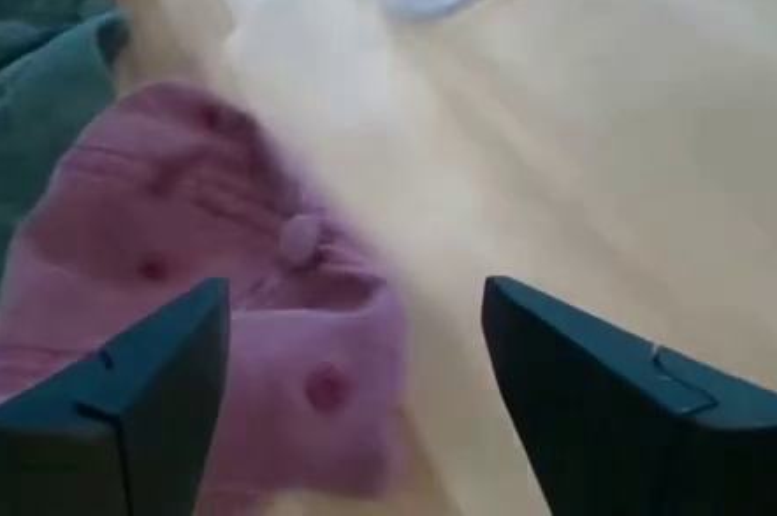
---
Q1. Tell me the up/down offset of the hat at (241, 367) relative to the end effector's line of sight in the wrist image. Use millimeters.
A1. down: 38 mm

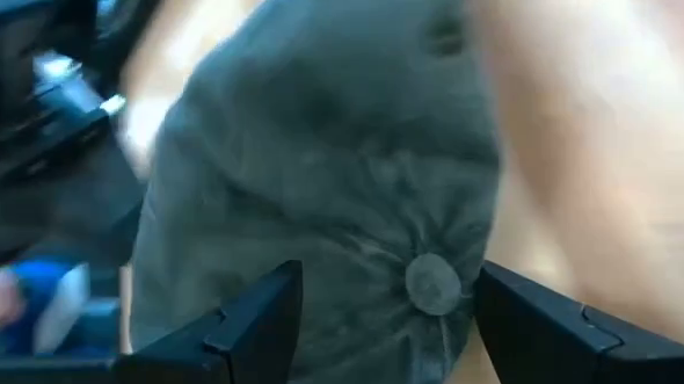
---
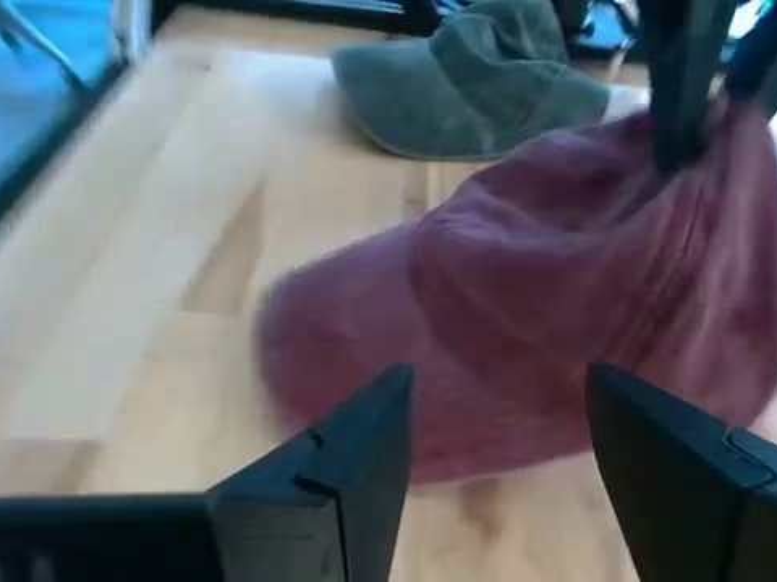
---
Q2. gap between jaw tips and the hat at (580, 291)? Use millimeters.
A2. 61 mm

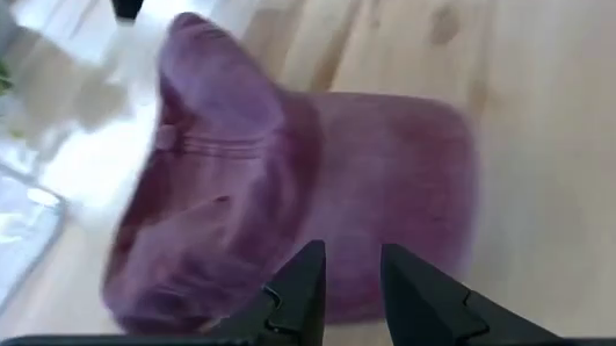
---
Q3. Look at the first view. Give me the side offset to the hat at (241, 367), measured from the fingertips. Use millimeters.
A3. left: 29 mm

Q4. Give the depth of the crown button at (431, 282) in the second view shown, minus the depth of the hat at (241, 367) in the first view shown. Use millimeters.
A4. -42 mm

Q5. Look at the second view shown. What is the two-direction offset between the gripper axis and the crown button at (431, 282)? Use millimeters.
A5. right: 11 mm / down: 2 mm

